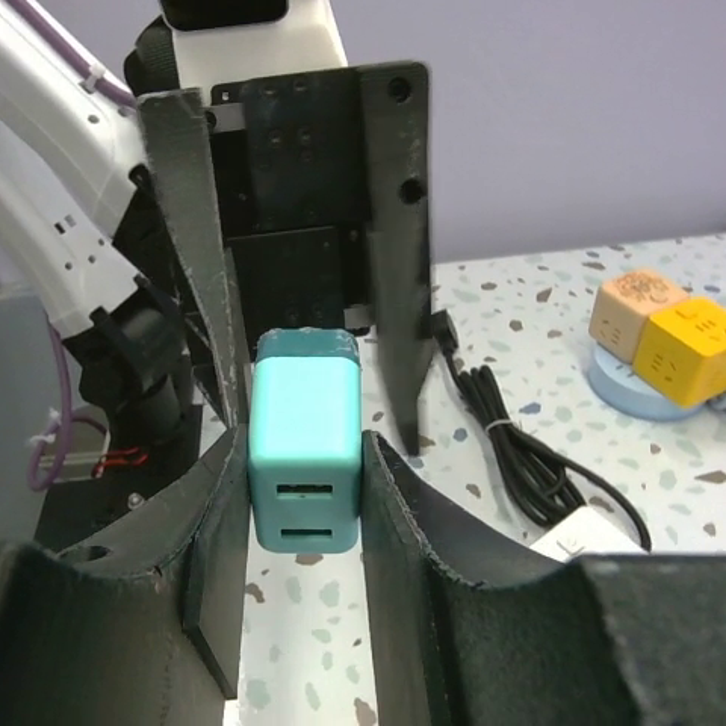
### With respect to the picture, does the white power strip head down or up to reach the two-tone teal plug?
up

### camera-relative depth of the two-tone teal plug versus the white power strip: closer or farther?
closer

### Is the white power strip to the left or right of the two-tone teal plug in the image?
right

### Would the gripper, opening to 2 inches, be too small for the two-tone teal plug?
No.

